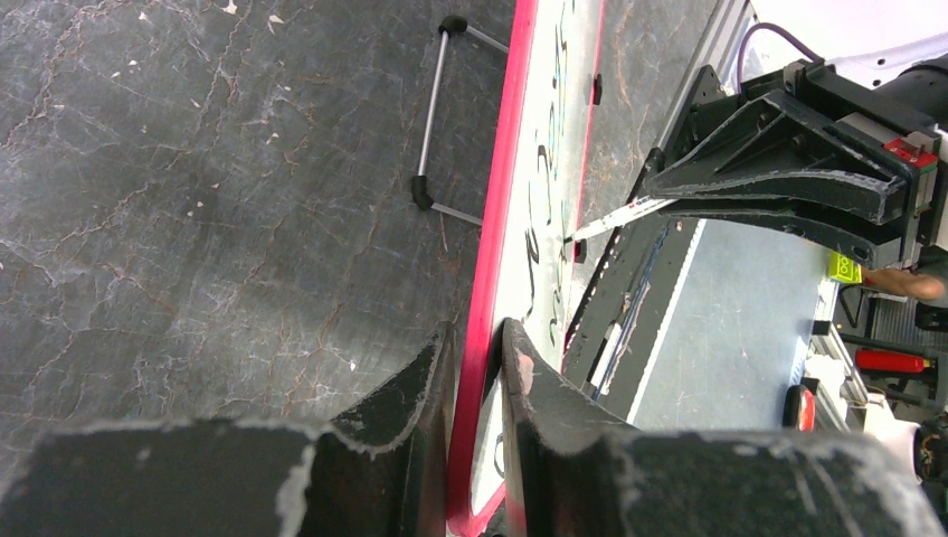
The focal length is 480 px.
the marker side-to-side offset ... 103 mm right
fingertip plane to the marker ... 138 mm
